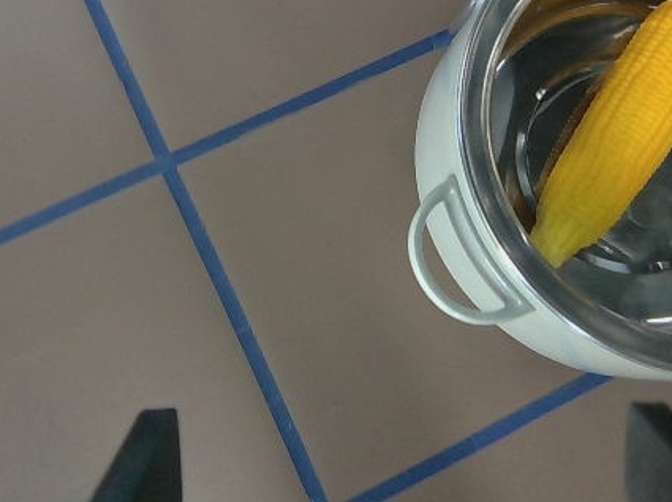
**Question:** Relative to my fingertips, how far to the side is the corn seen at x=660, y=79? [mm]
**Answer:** right: 162 mm

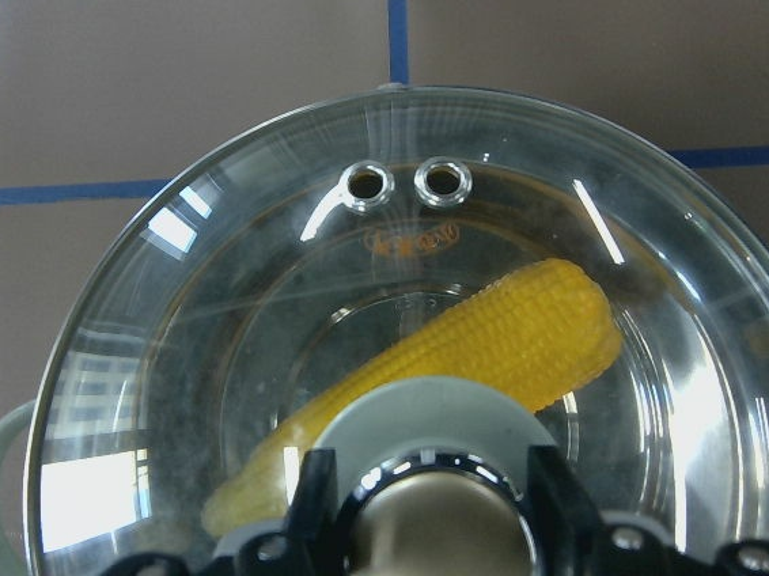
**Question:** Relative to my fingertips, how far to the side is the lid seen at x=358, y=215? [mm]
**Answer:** left: 23 mm

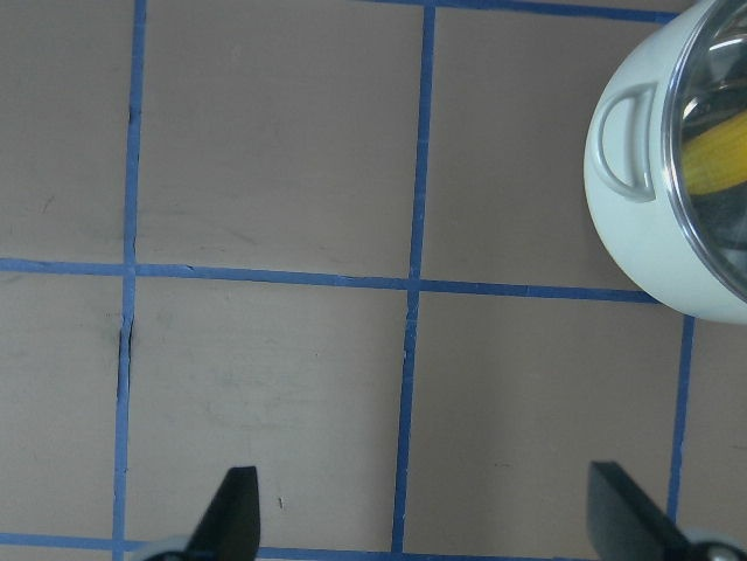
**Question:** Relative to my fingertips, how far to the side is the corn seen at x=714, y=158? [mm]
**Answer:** right: 229 mm

